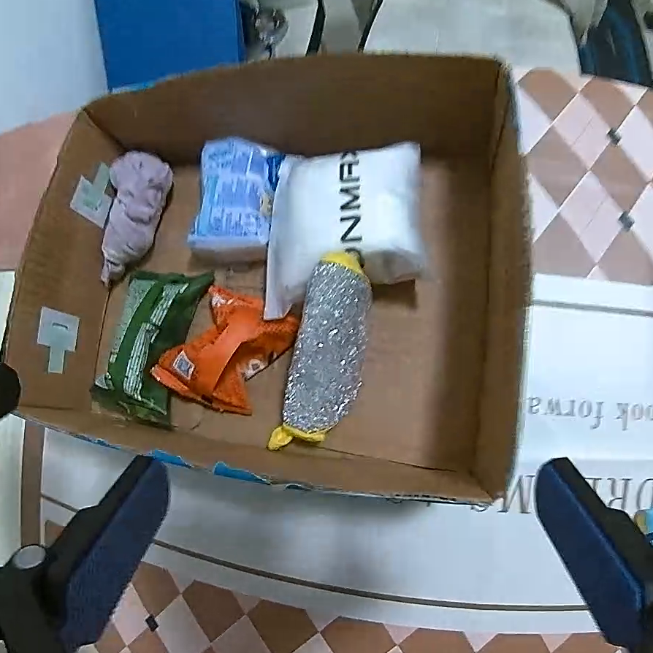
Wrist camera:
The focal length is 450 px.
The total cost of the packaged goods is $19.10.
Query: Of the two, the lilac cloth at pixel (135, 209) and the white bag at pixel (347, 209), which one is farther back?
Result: lilac cloth
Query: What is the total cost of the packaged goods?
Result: $19.10
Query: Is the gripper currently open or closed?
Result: The gripper is open.
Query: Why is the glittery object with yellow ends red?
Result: It is silver, not red.
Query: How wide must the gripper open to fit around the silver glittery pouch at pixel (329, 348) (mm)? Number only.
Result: 43
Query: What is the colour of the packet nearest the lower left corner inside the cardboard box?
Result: The packet is green.
